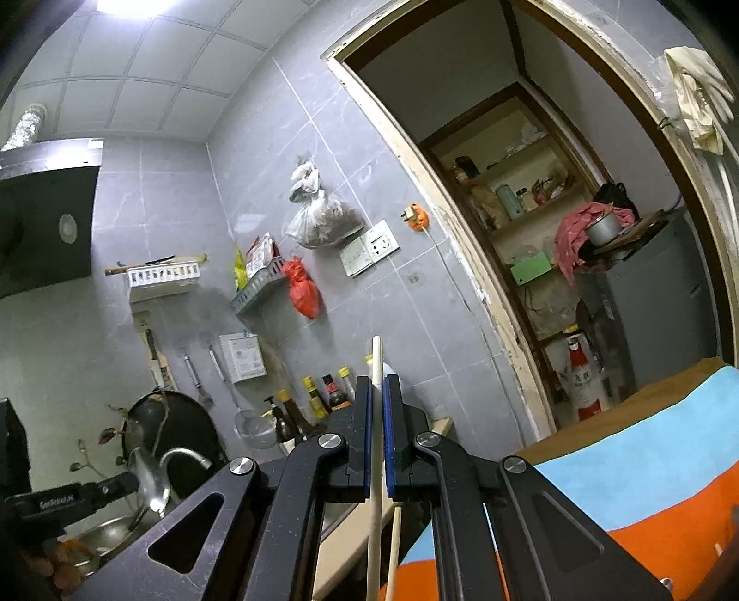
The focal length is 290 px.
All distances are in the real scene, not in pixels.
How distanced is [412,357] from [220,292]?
0.721 metres

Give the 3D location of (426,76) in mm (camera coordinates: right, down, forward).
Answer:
(402, -1723, 1519)

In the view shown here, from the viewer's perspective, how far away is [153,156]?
0.841m

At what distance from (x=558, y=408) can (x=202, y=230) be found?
2.236 metres

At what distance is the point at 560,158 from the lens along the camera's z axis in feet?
4.557

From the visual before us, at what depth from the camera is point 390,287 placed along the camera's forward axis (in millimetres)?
739

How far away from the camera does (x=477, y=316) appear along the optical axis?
2.095ft

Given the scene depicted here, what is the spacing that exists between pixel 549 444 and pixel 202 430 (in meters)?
0.823

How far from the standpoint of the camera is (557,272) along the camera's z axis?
1.553 meters

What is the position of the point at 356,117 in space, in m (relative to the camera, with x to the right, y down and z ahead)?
(-0.045, -0.567, 0.691)

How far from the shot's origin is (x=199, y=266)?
2.601ft

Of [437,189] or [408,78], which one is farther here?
[408,78]

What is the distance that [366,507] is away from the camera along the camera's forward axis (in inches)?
17.85

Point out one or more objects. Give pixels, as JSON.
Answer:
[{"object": "spoon", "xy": [150, 481]}, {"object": "pale chopstick", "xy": [375, 416]}]

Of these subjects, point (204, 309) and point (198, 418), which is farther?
point (204, 309)

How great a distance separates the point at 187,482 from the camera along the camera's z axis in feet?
1.775

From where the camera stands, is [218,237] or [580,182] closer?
[218,237]

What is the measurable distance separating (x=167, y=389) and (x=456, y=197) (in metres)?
1.878
